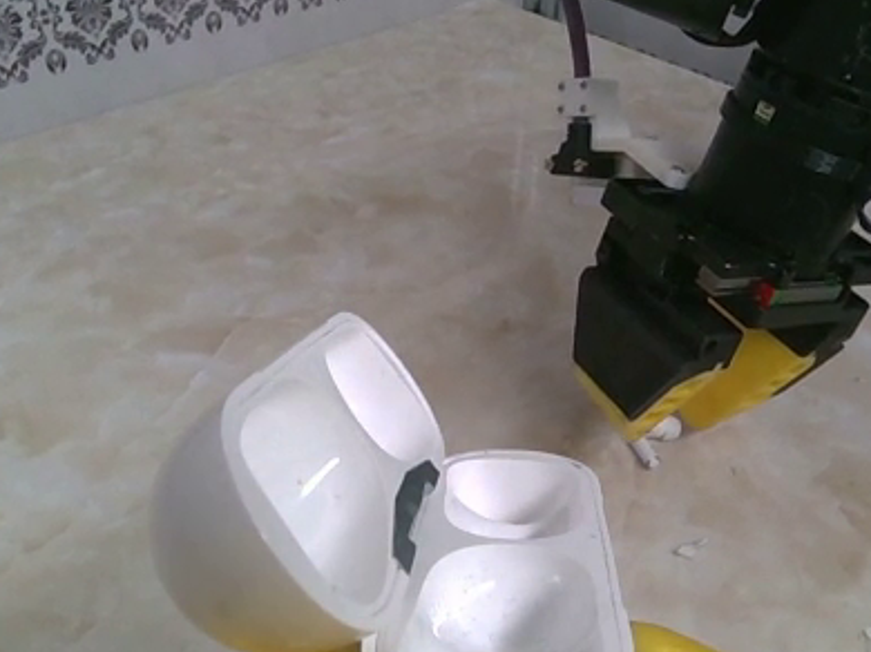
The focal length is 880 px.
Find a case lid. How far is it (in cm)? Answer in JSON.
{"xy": [291, 496], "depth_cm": 6.6}
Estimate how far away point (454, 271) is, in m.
0.480
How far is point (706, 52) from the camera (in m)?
0.793
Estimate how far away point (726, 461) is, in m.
0.383
